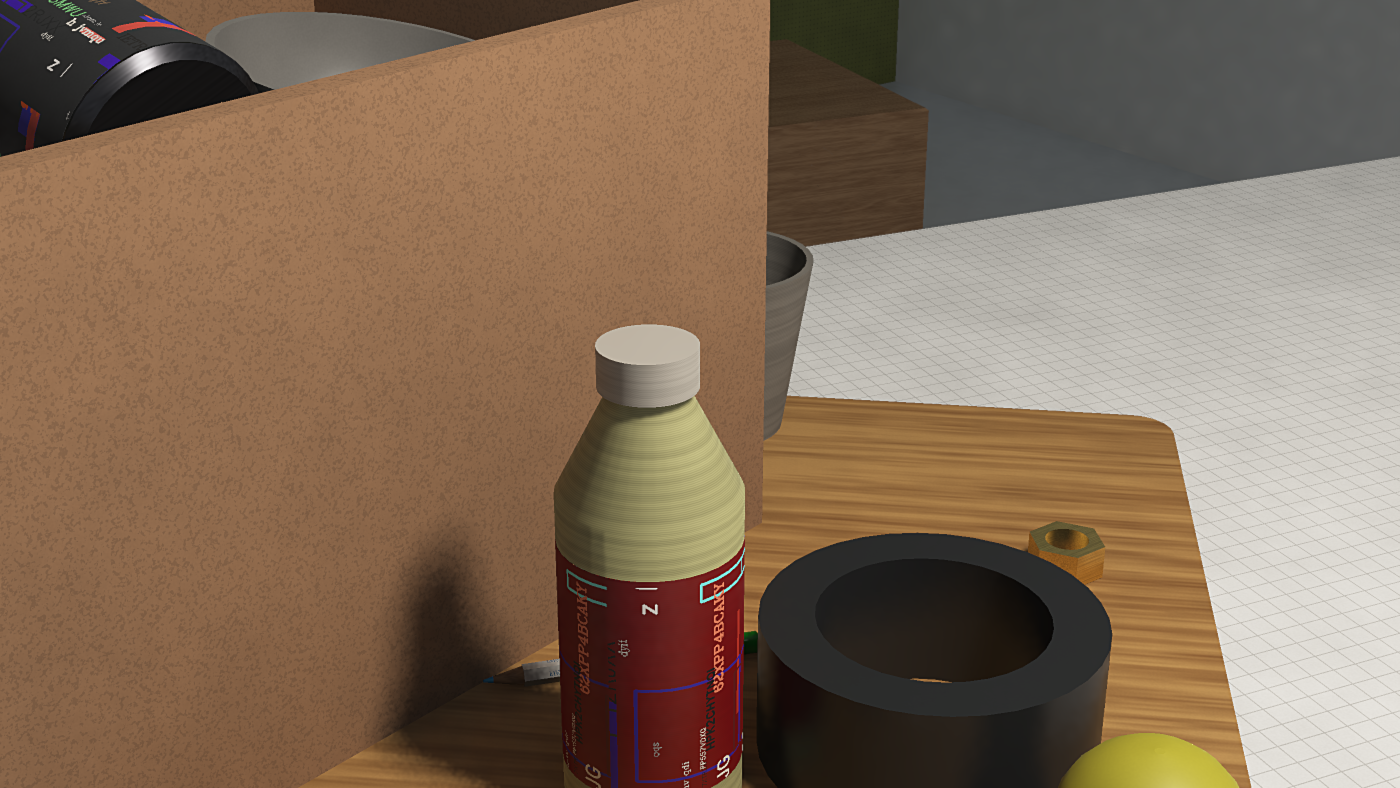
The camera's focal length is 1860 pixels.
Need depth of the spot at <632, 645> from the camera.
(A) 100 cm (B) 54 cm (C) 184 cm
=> B
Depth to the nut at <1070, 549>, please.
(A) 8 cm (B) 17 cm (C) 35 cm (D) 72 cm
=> D
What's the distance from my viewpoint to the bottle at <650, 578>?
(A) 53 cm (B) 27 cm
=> A
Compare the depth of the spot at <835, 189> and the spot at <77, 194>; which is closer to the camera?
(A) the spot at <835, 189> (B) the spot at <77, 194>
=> B
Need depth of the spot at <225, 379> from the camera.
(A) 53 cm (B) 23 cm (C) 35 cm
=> A
